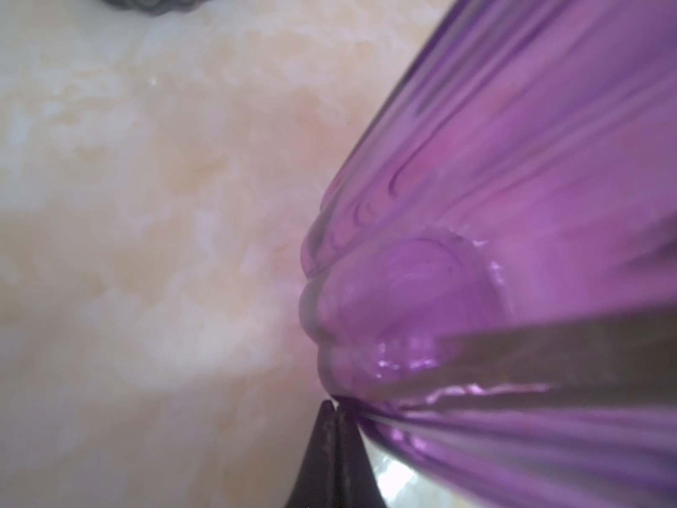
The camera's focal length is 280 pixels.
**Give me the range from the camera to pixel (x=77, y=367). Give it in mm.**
96 millimetres

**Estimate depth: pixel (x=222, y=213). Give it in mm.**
120 millimetres

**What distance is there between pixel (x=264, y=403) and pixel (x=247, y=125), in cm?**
11.3 centimetres

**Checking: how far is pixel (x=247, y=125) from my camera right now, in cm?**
13.2 centimetres

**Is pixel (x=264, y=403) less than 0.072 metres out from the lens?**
no

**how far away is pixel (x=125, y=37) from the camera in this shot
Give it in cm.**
13.1 centimetres

